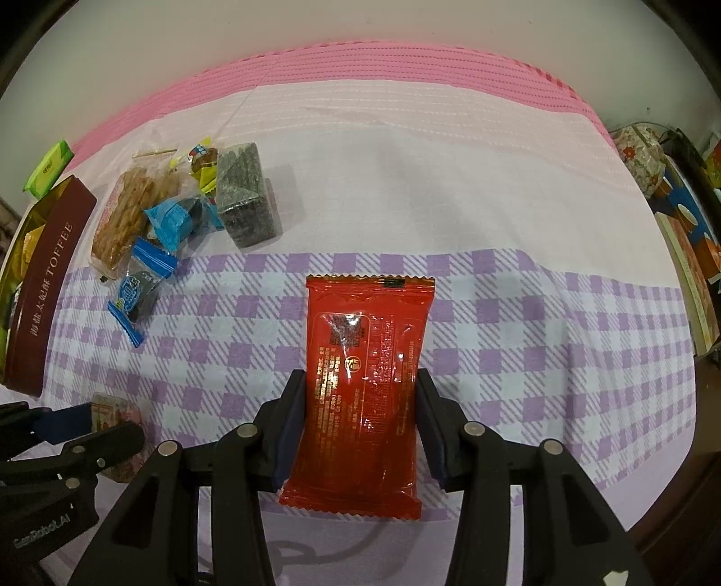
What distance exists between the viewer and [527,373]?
0.121 m

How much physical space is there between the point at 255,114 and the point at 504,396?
309mm

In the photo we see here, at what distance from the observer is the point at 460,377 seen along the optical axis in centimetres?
12.5

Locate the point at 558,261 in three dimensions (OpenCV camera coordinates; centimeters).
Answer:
(13.1, -3.0, 14.8)

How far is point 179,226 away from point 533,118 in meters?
0.358

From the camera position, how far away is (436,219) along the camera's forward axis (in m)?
0.159

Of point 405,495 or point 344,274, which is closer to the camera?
point 405,495

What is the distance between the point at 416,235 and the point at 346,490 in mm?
136

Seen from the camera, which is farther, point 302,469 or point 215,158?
point 215,158

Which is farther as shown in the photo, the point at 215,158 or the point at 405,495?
the point at 215,158

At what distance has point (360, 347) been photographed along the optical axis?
116 mm

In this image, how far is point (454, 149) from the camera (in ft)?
0.607

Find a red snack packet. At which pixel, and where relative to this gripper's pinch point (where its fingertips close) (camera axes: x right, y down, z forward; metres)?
(363, 383), offset (0.000, -0.005, -0.019)

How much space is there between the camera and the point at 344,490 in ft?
0.318

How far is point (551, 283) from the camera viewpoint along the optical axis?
129mm

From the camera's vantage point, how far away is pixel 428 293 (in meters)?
0.129

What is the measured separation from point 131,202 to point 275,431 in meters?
0.176

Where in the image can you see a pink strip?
[406, 63]

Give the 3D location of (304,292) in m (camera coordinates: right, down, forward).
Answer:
(-0.029, -0.008, 0.144)
